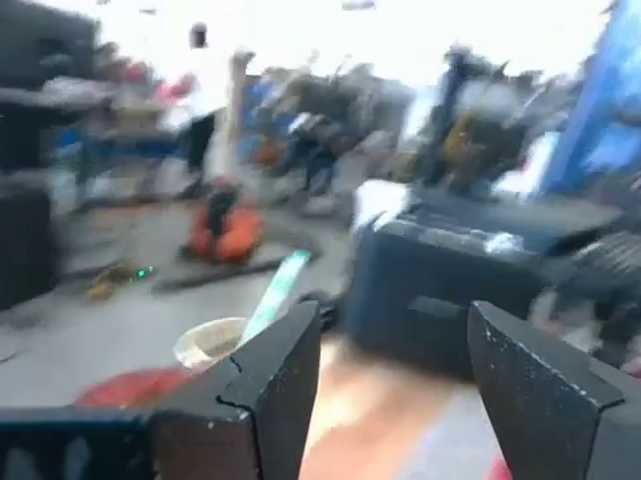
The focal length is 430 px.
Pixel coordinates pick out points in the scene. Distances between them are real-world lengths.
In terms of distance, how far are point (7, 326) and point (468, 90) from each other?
7.059ft

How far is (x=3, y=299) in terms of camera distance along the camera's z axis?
2.122 metres

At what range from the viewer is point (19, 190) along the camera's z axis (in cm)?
215.7

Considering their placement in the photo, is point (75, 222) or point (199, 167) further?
point (199, 167)

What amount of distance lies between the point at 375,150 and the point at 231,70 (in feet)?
6.278

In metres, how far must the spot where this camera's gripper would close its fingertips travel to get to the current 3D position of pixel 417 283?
0.427

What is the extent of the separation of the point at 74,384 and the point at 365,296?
5.175 feet

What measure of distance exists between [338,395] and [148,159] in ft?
13.265

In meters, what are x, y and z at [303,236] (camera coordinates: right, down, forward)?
(-0.135, -0.028, 3.810)

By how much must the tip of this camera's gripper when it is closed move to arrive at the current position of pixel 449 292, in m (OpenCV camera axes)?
(0.138, 0.044, 0.405)

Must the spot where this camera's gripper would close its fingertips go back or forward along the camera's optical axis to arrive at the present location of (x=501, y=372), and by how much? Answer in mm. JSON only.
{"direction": "back", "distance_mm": 25}

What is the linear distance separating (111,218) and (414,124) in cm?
315.1

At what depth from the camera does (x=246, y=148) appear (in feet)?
16.779

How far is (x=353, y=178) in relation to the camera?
4.955m

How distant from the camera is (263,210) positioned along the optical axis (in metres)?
4.510

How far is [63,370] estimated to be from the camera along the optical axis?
1764 millimetres

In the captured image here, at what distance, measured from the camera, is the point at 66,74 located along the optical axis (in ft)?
8.927

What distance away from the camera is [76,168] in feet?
10.614

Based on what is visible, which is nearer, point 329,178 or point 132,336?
point 132,336

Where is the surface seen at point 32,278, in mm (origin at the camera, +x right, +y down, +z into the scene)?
(-1415, 189, 2245)

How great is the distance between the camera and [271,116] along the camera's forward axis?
16.557 ft

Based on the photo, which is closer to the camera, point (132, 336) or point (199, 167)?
point (132, 336)

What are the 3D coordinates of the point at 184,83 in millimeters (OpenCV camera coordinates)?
(-1160, -1356, 3847)

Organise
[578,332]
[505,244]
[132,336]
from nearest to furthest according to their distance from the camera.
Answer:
[505,244] < [578,332] < [132,336]

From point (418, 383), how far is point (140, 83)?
428.5cm

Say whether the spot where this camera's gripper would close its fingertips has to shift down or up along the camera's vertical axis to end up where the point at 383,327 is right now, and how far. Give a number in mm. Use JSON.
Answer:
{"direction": "down", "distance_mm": 91}

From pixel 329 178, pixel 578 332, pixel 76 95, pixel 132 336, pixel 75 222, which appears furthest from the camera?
pixel 329 178
